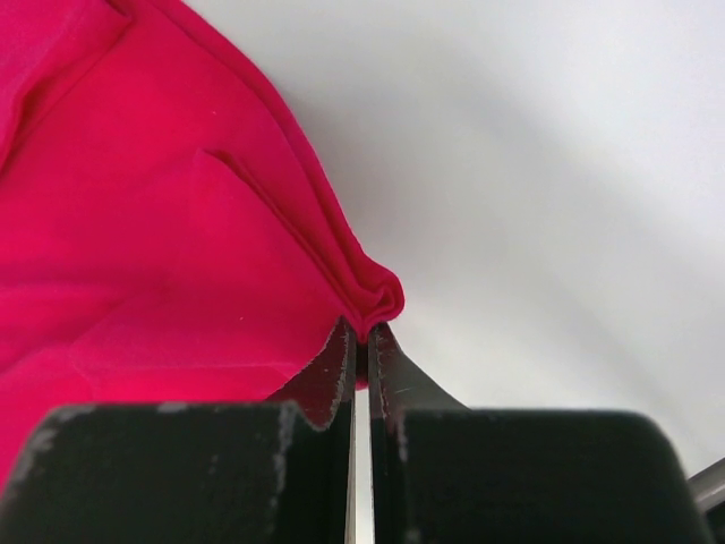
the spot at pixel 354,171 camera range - 21.3cm
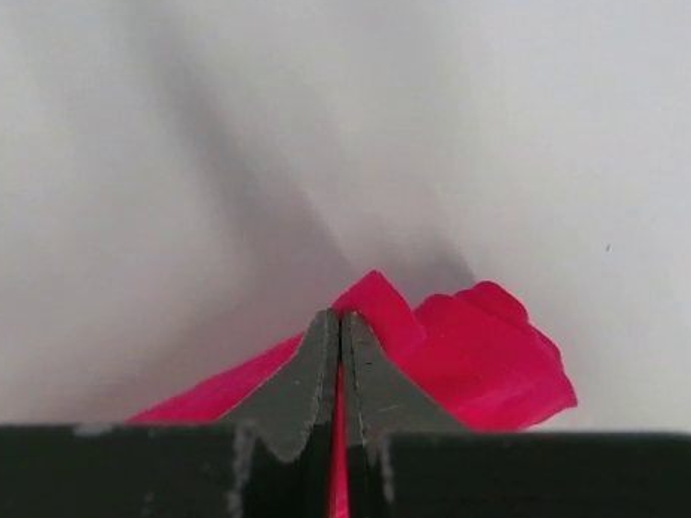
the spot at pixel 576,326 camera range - 24.3cm
